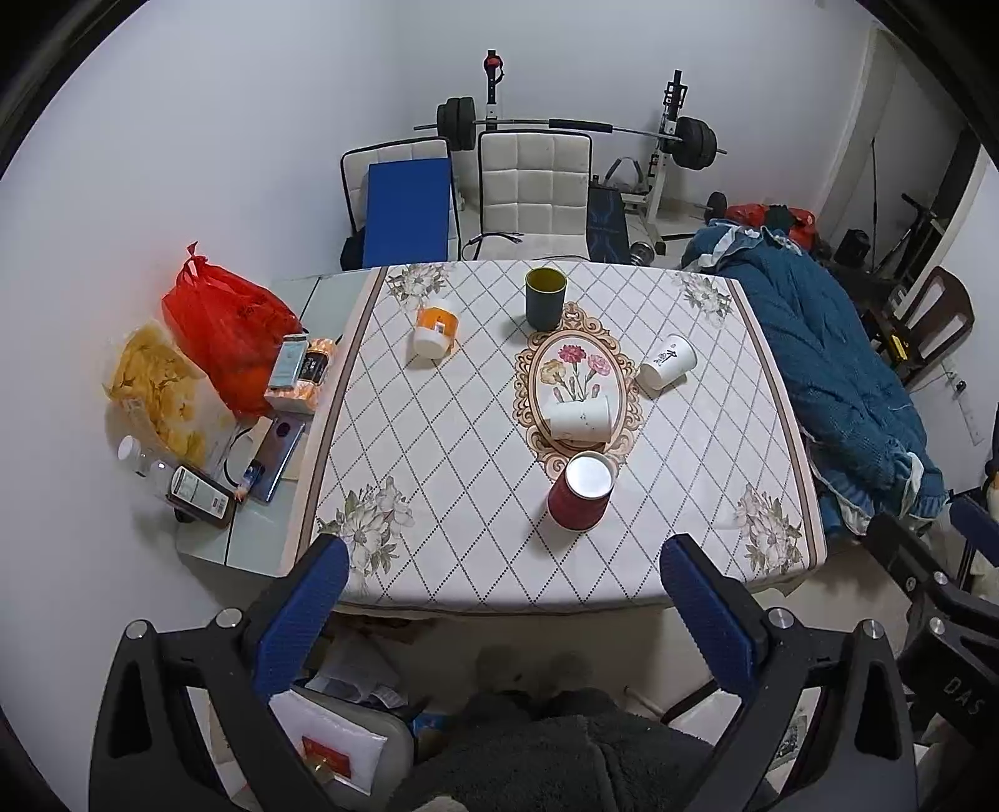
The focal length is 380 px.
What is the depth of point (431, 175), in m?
1.094
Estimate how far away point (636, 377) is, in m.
0.650
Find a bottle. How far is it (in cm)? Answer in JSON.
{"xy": [192, 491], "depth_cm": 43.6}
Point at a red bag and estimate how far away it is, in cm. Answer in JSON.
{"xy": [230, 325], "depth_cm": 54.4}
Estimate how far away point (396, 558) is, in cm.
50.8
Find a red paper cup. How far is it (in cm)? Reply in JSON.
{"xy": [580, 491], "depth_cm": 43.8}
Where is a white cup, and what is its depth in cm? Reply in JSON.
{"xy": [674, 359], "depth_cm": 59.5}
